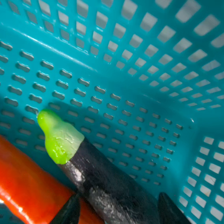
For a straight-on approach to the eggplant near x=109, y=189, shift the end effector 5 mm left and 6 mm up.
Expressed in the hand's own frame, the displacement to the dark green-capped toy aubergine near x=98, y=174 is 12 mm left, 14 mm up and 9 mm forward.
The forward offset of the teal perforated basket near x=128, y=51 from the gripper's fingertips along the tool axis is 44 mm.
